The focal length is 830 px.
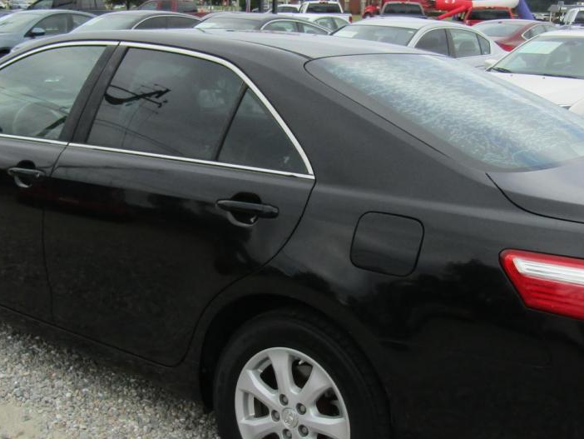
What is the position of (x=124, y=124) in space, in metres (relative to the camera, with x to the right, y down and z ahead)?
(-0.65, -0.37, 3.18)

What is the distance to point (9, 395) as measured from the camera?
3480mm

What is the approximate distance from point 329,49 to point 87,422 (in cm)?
175

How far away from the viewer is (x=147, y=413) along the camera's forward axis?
3.39 meters

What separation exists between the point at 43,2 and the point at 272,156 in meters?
26.4

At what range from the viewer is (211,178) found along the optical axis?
111 inches

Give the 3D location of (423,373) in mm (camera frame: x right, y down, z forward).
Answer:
(369, 432, 2368)

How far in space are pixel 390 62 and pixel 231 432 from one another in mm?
1489

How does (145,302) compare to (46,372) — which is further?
(46,372)

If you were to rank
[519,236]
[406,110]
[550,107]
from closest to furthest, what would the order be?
[519,236]
[406,110]
[550,107]

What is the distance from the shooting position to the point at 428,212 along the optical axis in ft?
7.85

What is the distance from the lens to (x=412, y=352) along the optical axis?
2.37 meters

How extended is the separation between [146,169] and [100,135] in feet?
1.12

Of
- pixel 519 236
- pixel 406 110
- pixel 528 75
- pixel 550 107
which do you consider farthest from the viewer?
pixel 528 75

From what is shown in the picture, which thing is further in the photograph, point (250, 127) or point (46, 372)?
point (46, 372)

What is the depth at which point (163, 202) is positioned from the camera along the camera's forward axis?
2902 millimetres

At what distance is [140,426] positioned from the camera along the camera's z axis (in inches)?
129

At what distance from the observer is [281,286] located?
257cm

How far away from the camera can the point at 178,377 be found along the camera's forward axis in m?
3.00

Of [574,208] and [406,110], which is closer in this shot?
[574,208]

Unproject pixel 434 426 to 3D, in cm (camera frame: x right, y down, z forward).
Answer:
(40, 59, 240)

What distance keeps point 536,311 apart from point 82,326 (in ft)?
5.94

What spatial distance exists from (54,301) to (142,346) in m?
0.51
